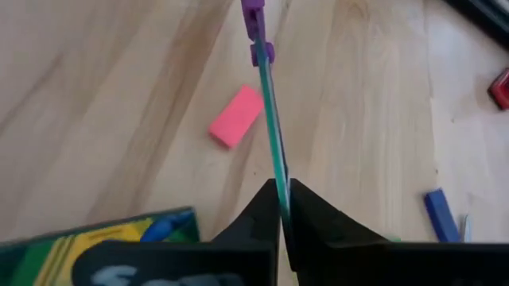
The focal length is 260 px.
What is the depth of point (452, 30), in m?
0.371
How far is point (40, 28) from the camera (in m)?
0.140
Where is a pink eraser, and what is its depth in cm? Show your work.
Position in the image: (231, 125)
Endpoints: (227, 107), (249, 125)
Apparent size = √((249 - 227)² + (125 - 107)²) = 28 px
Real size ≈ 1.9 cm
Depth = focal length · real size / apparent size = 260 · 1.9 / 28 = 17.6 cm
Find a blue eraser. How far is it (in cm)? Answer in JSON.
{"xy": [435, 202], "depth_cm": 22.1}
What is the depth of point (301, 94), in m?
0.206
